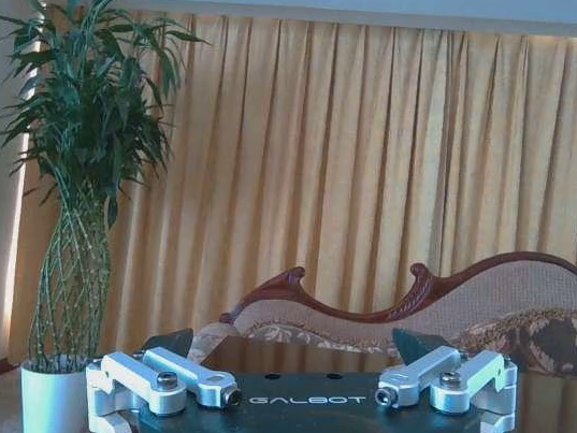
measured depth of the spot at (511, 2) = 213.2 centimeters
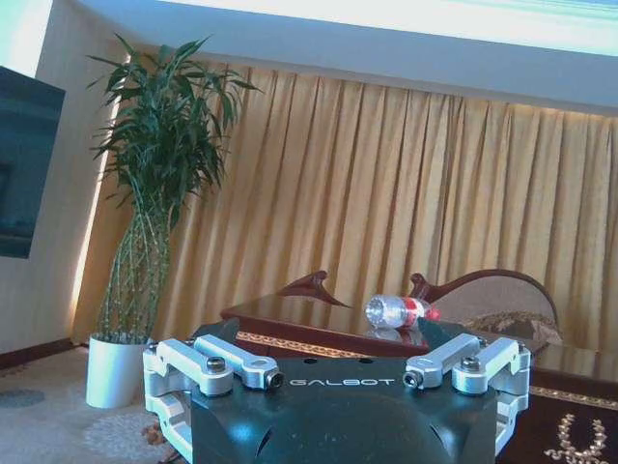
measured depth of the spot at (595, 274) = 260.3 centimeters
